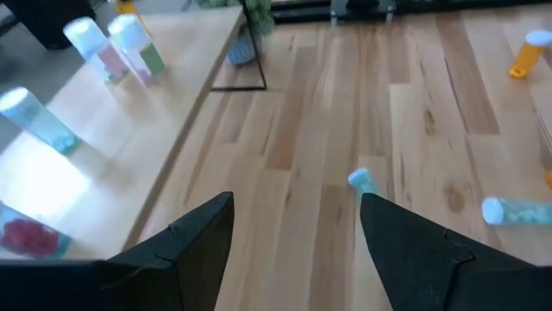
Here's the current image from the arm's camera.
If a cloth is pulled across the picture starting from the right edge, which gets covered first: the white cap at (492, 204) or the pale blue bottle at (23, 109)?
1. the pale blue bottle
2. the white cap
2.
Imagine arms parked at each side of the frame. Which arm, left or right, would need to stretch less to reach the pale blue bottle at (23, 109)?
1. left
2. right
1.
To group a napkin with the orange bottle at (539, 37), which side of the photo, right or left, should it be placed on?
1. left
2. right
2.
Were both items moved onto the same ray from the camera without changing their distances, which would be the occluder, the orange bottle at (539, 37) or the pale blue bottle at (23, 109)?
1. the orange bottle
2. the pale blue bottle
2.
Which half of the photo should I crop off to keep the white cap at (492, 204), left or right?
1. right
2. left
2.
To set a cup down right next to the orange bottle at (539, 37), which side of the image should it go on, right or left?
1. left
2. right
2.
